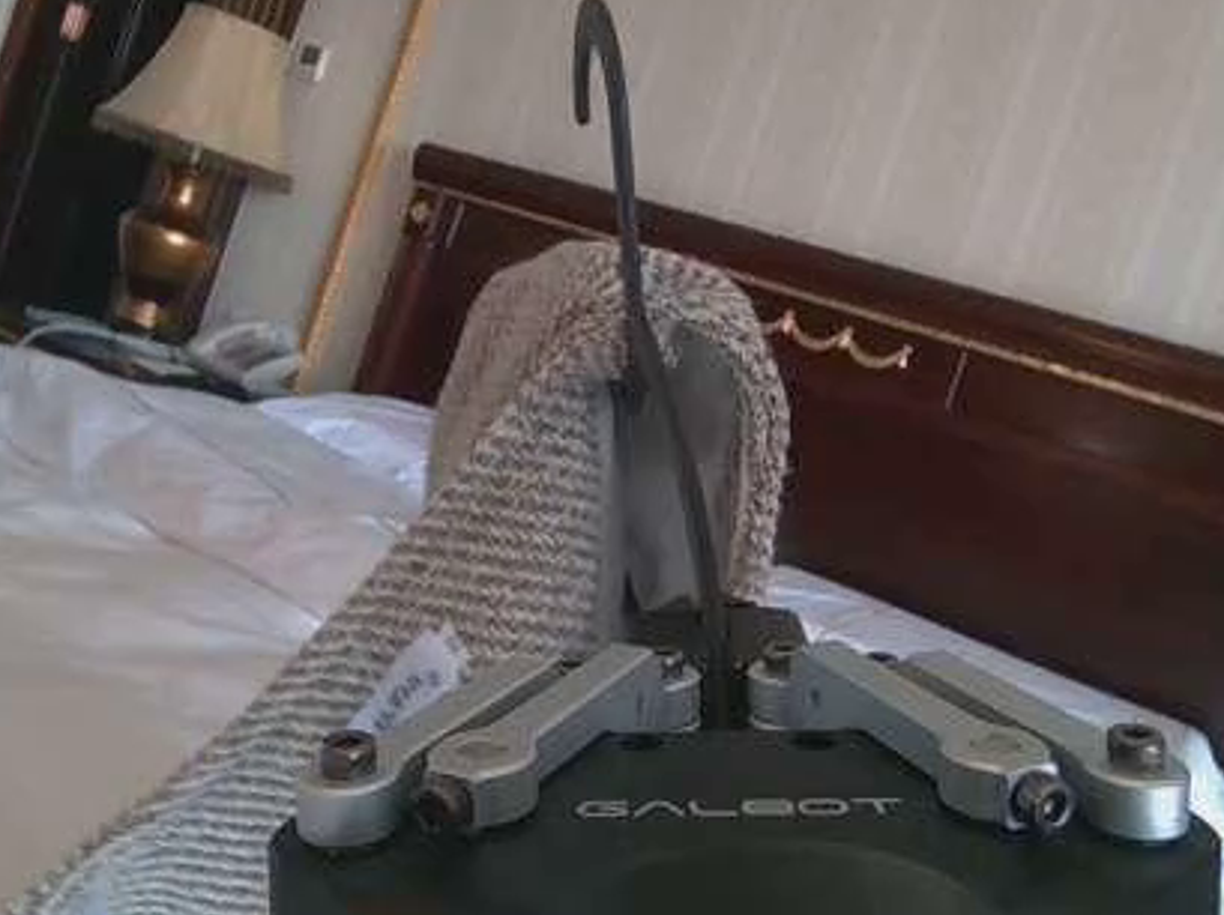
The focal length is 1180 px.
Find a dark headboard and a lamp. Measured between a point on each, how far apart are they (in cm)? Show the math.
Dark headboard: at (1090, 494), depth ≈ 177.7 cm
Lamp: at (204, 103), depth ≈ 247.1 cm
Gap in the image plane ≈ 176.0 cm
Depth gap = 247.1 - 177.7 = 69.4 cm
Straight-line distance = √(gap in the image plane² + depth gap²) = √(176.0² + 69.4²) = 189.2 cm
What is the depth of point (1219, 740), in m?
1.652
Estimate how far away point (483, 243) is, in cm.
238.7
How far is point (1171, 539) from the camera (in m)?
1.714
